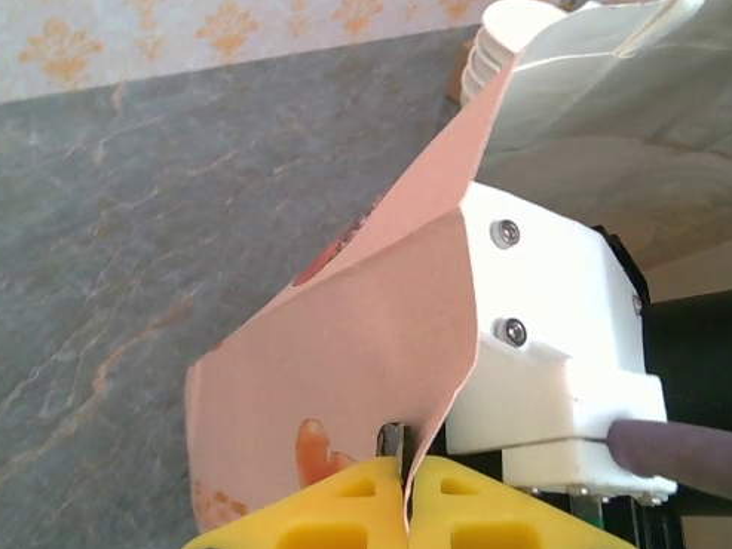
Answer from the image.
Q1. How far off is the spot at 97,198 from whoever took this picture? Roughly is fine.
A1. Roughly 44 cm from the viewpoint.

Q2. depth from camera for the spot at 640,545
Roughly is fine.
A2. Approximately 13 cm.

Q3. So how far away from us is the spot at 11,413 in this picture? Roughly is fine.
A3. I'd say 34 cm.

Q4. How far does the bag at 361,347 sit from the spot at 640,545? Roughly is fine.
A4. Best guess: 8 cm.

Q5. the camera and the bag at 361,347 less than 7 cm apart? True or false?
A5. false

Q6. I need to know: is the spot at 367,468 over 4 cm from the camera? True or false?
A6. true

